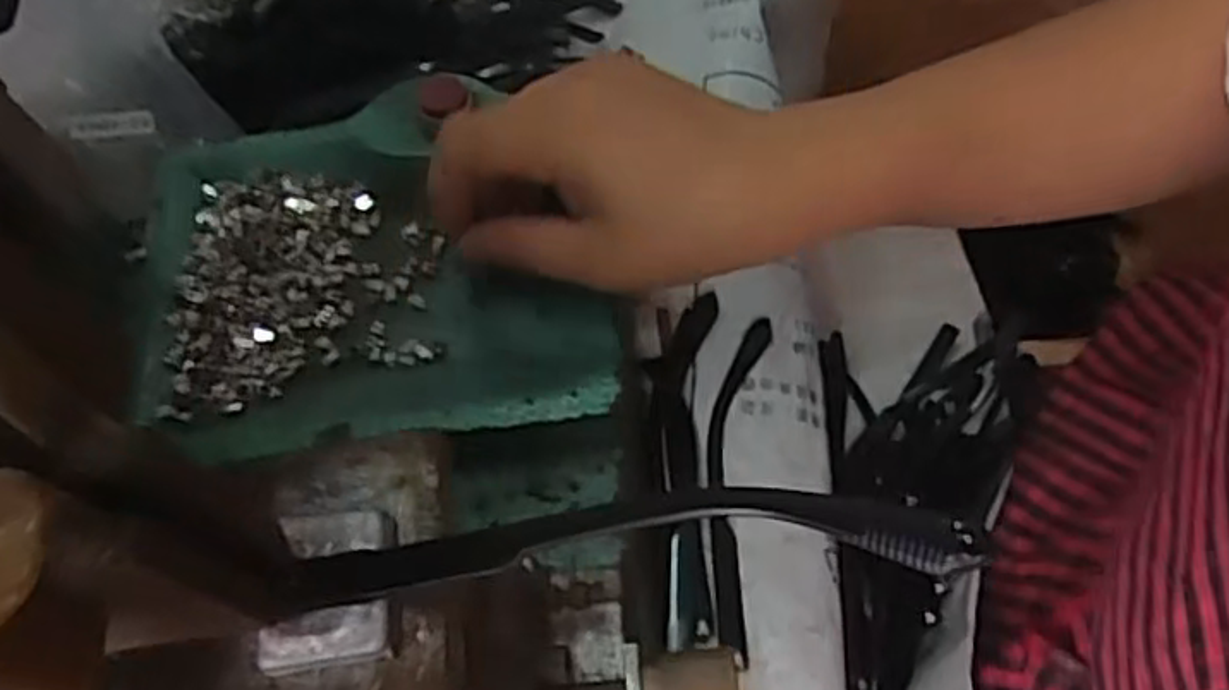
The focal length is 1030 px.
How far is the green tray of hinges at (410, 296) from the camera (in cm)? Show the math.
Endpoints: (143, 302), (614, 302)
True span ≈ 19.9 cm
Apparent span = 614 - 143 = 471 px
Distance = focal length * true span / apparent span = 1030 * 19.9 / 471 = 43.5 cm
